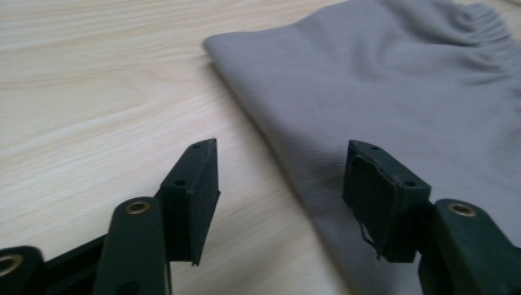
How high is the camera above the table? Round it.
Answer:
12 cm
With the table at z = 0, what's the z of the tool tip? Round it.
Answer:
2 cm
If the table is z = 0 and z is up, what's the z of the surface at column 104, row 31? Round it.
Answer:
0 cm
